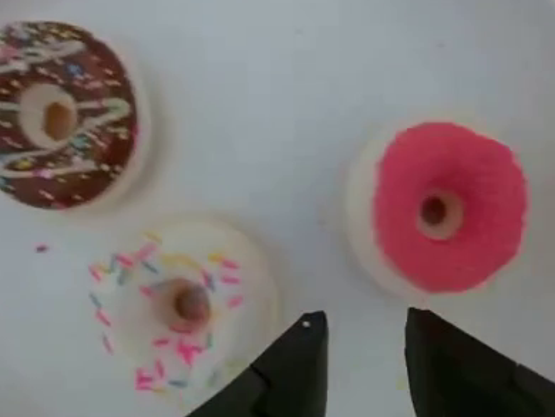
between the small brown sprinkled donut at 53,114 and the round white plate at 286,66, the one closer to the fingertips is the round white plate.
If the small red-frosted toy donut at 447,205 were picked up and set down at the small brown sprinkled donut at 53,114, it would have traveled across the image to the left.
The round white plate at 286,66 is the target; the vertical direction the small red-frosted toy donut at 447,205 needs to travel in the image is up.
